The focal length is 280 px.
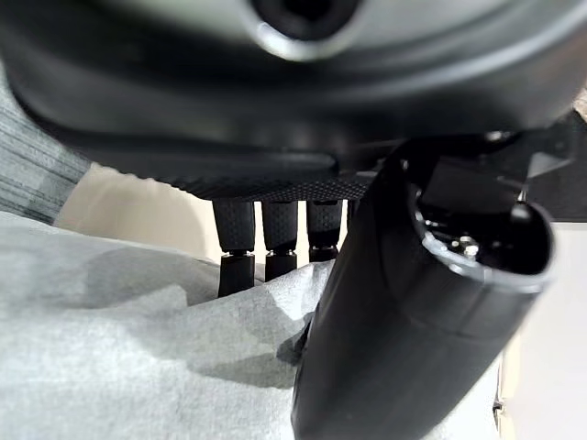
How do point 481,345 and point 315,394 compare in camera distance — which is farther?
point 315,394

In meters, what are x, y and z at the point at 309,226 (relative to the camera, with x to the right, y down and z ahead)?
(0.001, -0.002, 0.128)

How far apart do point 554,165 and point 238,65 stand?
0.075m

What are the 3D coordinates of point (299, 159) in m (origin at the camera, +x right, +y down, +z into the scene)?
(-0.002, -0.018, 0.070)

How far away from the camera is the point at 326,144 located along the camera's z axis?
0.064 meters

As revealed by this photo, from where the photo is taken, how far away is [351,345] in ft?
0.273

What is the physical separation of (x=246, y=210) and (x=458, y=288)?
87 millimetres

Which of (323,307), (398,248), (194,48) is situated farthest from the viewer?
(323,307)

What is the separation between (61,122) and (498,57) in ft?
0.292

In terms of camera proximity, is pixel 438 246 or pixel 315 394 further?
pixel 315 394

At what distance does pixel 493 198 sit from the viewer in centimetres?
6.8

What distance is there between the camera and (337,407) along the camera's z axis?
9.3 cm

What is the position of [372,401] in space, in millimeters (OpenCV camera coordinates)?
(20, 53, 86)

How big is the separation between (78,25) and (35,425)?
0.459ft

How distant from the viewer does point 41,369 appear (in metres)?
0.110

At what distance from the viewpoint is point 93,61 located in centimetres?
4.9

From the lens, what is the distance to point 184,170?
2.92 inches

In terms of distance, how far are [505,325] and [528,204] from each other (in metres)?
0.030

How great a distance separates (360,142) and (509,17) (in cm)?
3.2

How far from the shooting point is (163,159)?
0.228ft

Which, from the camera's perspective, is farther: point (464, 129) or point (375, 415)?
point (375, 415)

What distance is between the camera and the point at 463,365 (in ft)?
0.239

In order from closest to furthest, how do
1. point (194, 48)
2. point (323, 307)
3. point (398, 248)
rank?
1. point (194, 48)
2. point (398, 248)
3. point (323, 307)
